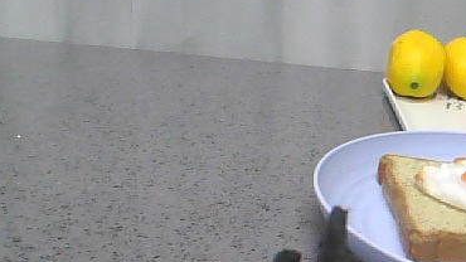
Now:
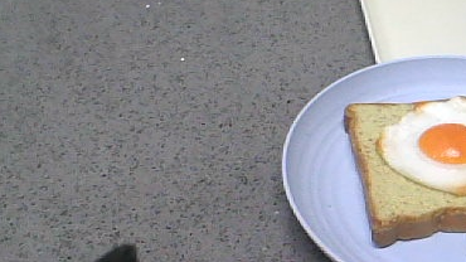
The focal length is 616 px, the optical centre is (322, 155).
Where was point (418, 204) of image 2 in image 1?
[462, 226]
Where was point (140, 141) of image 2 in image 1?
[160, 169]
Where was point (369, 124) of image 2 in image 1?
[407, 169]
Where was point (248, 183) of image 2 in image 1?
[270, 210]
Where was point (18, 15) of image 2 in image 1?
[61, 83]
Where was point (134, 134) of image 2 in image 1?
[154, 164]
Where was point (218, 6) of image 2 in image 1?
[255, 101]
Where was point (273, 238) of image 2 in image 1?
hidden
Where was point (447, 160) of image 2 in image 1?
out of view
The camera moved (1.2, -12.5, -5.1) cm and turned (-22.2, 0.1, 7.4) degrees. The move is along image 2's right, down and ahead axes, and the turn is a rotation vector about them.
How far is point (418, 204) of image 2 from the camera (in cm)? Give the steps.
Match in image 1: (462, 226)
Lens distortion: small
Corrected for the turn = (462, 226) rotated by (22.2, -0.1, -7.4) degrees = (458, -36)
Shift in y = -36 - 204 = -240 px
Pixels from centre = -36 - 155 = -191 px
Depth = (focal length * move down - pixels from centre * move ahead) / shift = (616 * (-12.5) - (-191) * (-5.1)) / (-240) = (-7700 - 974.1) / (-240) = -8674.1 / (-240) = 36.1 cm
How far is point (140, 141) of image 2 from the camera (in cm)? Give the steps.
Match in image 1: (160, 169)
Lens distortion: small
Corrected for the turn = (160, 169) rotated by (22.2, -0.1, -7.4) degrees = (136, -56)
Shift in y = -56 - 141 = -197 px
Pixels from centre = -56 - 155 = -211 px
Depth = (focal length * move down - pixels from centre * move ahead) / shift = (616 * (-12.5) - (-211) * (-5.1)) / (-197) = (-7700 - 1076.1) / (-197) = -8776.1 / (-197) = 44.5 cm
